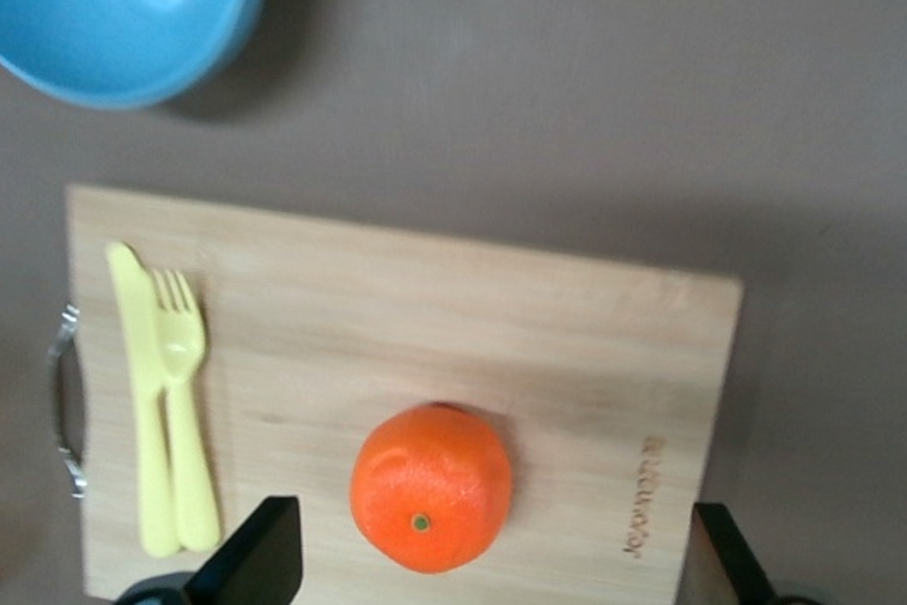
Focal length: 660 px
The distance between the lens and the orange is 288 millimetres.
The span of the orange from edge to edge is 74 millimetres.
